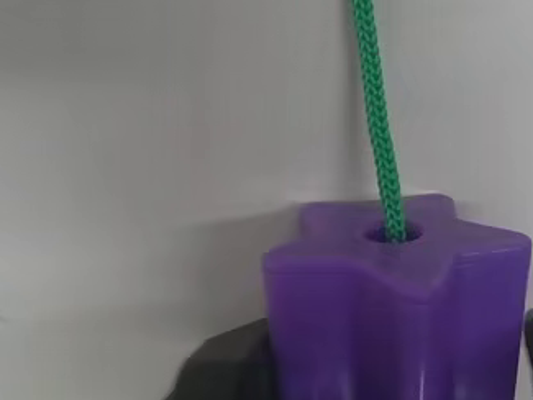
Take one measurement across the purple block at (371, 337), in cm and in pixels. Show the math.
Real size: about 3.4 cm
Endpoints: (272, 326), (518, 354)
Size in the image = sqrt((518 - 272)^2 + (354 - 326)^2) = 248 px
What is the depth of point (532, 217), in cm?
10.3
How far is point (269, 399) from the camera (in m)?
0.086
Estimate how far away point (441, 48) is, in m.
0.091
